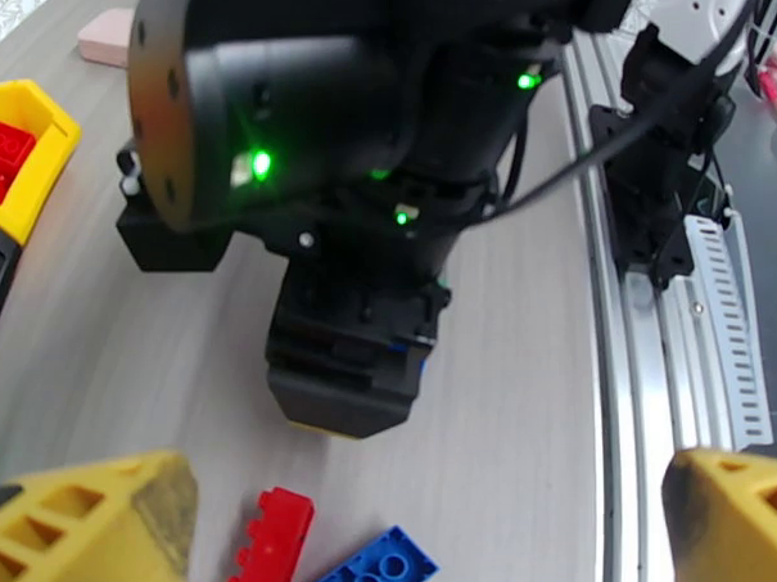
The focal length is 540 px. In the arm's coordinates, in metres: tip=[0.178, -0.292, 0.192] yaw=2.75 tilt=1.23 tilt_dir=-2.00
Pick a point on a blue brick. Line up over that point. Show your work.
Blue brick: pixel (391, 568)
Spot straight below the gripper: (382, 574)
Gap right in the image ≈ 0.004 m
Gap up in the image ≈ 0.004 m
Image right, in the arm's axes = (cos(yaw), sin(yaw)) = (cos(2.75), sin(2.75)) = (-0.924, 0.382)
Image up, in the arm's axes = (-sin(yaw), cos(yaw)) = (-0.382, -0.924)
Move = gap right × image right + gap up × image up = 0.004 × (-0.924, 0.382) + 0.004 × (-0.382, -0.924) = (-0.005, -0.002) m
New position = tip + move = (0.178, -0.292) + (-0.005, -0.002) = (0.173, -0.294) m
Distance to move = √((-0.005)² + (-0.002)²) = 0.005 m
Already lined up (within 0.02 m)? 0.005 < 0.02, so yes
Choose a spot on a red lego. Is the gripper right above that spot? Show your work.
Red lego: pixel (276, 532)
Spot straight below the gripper: (382, 574)
Gap right in the image ≈ -0.050 m
Gap up in the image ≈ 0.015 m
Image right, in the arm's axes = (cos(yaw), sin(yaw)) = (cos(2.75), sin(2.75)) = (-0.924, 0.382)
Image up, in the arm's axes = (-sin(yaw), cos(yaw)) = (-0.382, -0.924)
Move = gap right × image right + gap up × image up = -0.050 × (-0.924, 0.382) + 0.015 × (-0.382, -0.924) = (0.040, -0.033) m
New position = tip + move = (0.178, -0.292) + (0.040, -0.033) = (0.218, -0.325) m
Distance to move = √(0.040² + (-0.033)²) = 0.052 m
Lined up (within 0.02 m)? 0.052 ≥ 0.02, so no
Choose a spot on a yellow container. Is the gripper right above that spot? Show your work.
Yellow container: pixel (41, 117)
Spot straight below the gripper: (382, 574)
Gap right in the image ≈ -0.284 m
Gap up in the image ≈ 0.265 m
Image right, in the arm's axes = (cos(yaw), sin(yaw)) = (cos(2.75), sin(2.75)) = (-0.924, 0.382)
Image up, in the arm's axes = (-sin(yaw), cos(yaw)) = (-0.382, -0.924)
Move = gap right × image right + gap up × image up = -0.284 × (-0.924, 0.382) + 0.265 × (-0.382, -0.924) = (0.161, -0.353) m
New position = tip + move = (0.178, -0.292) + (0.161, -0.353) = (0.339, -0.645) m
Distance to move = √(0.161² + (-0.353)²) = 0.388 m
Lined up (within 0.02 m)? 0.388 ≥ 0.02, so no
